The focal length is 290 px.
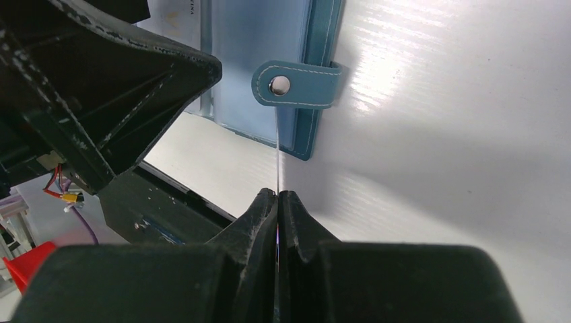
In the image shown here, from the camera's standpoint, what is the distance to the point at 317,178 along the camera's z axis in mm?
188

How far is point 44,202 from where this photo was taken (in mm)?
567

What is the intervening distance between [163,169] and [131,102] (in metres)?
0.171

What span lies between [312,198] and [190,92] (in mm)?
102

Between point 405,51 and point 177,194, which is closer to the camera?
point 405,51

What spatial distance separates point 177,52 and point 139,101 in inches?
1.06

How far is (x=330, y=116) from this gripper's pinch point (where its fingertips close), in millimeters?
55

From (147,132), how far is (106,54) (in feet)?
0.131

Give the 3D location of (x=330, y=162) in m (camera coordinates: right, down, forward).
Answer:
(0.029, 0.001, 0.178)

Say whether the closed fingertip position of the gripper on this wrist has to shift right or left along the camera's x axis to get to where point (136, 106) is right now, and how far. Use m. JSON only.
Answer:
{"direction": "left", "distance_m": 0.061}

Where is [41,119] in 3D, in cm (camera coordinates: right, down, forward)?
(-7.6, -1.3, 9.0)

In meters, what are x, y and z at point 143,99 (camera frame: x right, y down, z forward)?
(-0.061, -0.027, 0.126)

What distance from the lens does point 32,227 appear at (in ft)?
2.355

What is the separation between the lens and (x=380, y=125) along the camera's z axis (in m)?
0.152

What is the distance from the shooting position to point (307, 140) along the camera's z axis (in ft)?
0.568

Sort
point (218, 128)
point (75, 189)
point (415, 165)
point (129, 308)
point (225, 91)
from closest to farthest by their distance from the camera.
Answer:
point (129, 308), point (415, 165), point (225, 91), point (218, 128), point (75, 189)

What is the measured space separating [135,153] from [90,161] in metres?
0.023

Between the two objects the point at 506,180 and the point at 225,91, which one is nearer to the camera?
the point at 506,180

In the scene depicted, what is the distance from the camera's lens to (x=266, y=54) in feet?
0.519

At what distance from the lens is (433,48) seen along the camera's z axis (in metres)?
0.126

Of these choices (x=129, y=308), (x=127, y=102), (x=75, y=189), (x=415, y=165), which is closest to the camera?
(x=129, y=308)

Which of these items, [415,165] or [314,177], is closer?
[415,165]

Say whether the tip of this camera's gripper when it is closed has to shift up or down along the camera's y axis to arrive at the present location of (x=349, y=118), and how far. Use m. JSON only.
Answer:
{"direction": "up", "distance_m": 0.041}

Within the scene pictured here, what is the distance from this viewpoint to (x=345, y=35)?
144 mm

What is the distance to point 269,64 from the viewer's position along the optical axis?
0.128 metres

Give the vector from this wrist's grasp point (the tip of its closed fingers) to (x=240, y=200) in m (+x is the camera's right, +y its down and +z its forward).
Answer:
(-0.032, 0.015, 0.089)
